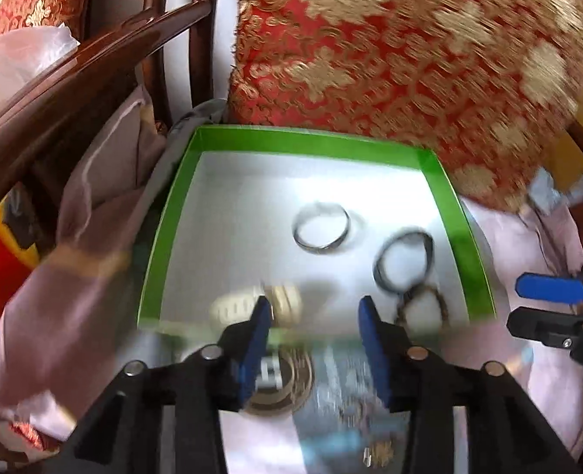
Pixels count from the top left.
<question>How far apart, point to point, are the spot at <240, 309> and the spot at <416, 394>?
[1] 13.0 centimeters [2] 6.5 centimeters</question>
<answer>1</answer>
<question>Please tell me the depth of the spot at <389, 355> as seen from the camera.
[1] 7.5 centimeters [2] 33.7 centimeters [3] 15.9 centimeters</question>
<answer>1</answer>
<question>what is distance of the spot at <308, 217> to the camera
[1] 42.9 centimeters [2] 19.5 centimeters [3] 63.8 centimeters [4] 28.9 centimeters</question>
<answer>4</answer>
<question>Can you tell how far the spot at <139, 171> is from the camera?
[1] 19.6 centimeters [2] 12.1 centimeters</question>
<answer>1</answer>
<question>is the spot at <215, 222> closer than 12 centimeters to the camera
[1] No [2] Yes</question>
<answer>1</answer>
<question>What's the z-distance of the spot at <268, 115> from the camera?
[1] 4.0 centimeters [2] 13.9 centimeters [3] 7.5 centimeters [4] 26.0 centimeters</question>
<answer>4</answer>
